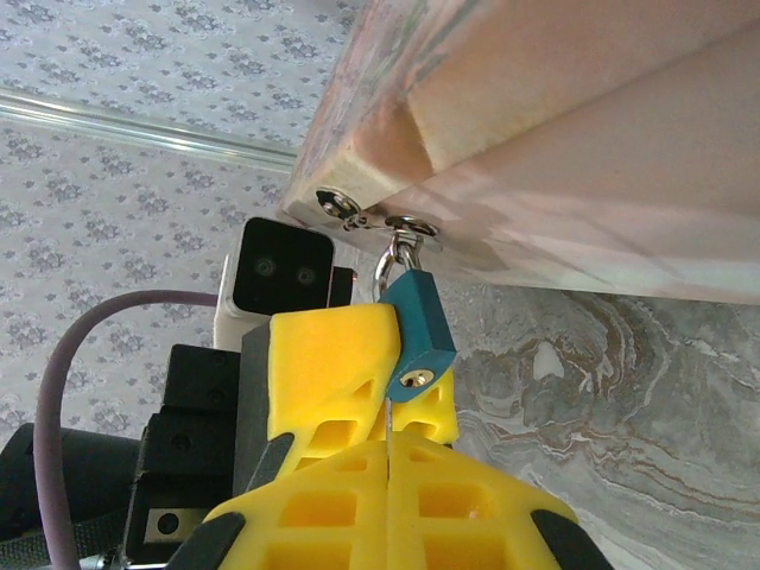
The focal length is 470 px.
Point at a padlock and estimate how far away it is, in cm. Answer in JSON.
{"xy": [418, 330], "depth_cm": 10.8}
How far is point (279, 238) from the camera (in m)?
0.197
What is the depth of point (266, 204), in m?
0.831
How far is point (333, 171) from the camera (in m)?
0.103
